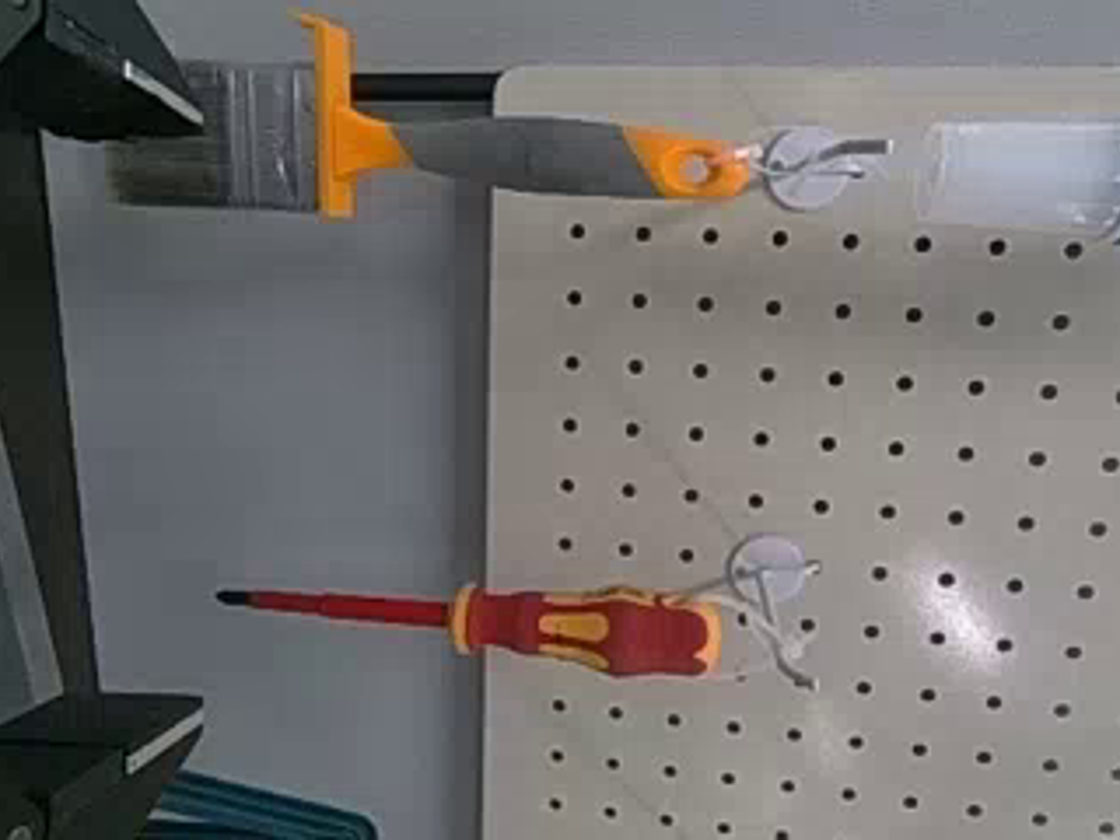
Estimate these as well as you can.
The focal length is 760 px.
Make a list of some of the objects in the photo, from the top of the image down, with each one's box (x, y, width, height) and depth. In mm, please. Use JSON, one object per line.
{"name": "white round hook", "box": [760, 126, 108, 84], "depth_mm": 304}
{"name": "white round hook", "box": [728, 536, 91, 70], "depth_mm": 346}
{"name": "red screwdriver", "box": [217, 584, 504, 92], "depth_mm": 268}
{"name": "red tube", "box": [245, 592, 203, 34], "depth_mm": 295}

